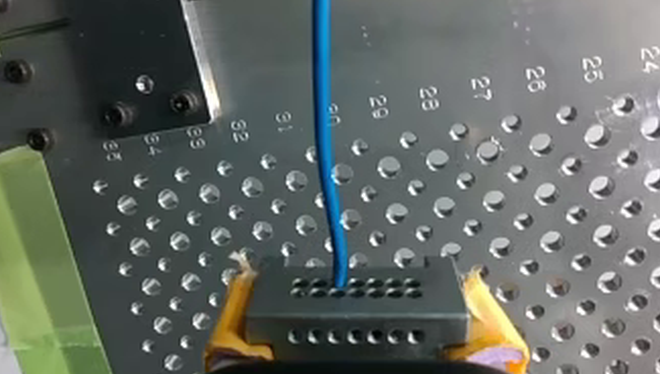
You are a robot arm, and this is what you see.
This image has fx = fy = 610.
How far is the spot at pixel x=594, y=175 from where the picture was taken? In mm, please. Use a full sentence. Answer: The estimated depth of the spot at pixel x=594, y=175 from the camera is 235 millimetres.
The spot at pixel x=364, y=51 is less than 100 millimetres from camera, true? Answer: No
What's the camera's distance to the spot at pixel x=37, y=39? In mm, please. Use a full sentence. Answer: Relative to the camera, the spot at pixel x=37, y=39 sits at a depth of 265 millimetres.
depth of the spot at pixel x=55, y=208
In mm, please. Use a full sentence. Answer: The distance from the camera to the spot at pixel x=55, y=208 comes out to 286 millimetres.
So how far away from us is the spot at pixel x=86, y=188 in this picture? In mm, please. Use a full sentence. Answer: Looking through the camera, the spot at pixel x=86, y=188 is about 280 millimetres away.
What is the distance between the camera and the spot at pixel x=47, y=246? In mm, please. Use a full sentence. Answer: In this image, the depth of the spot at pixel x=47, y=246 is roughly 292 millimetres.
